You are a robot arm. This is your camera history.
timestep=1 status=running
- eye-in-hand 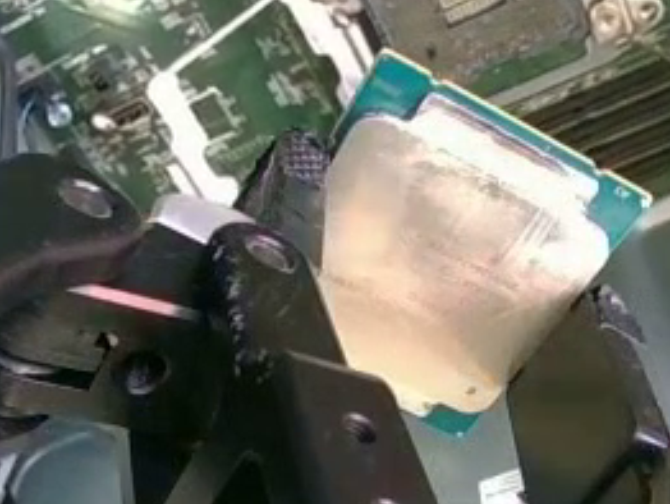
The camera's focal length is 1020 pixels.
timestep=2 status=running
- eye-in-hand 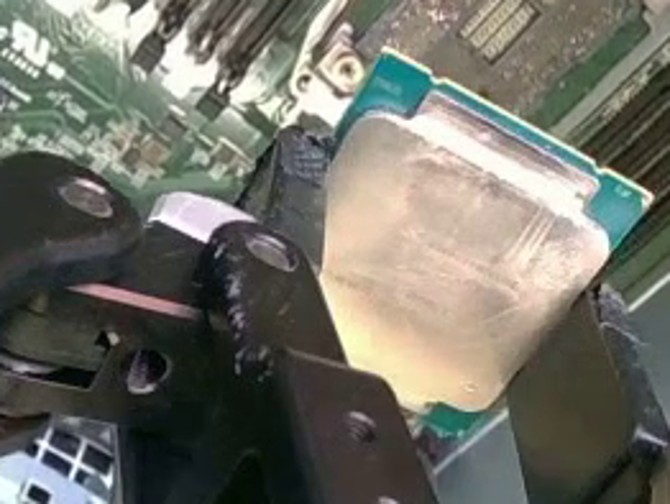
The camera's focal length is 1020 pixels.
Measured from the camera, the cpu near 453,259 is 14.5cm away.
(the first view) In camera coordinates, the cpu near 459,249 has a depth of 14.1cm.
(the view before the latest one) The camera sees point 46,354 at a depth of 10.7cm.
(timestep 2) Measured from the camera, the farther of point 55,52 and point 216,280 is point 55,52.
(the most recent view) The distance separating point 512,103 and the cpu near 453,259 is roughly 15.0cm.
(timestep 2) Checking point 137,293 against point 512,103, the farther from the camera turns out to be point 512,103.
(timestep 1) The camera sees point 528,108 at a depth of 32.5cm.
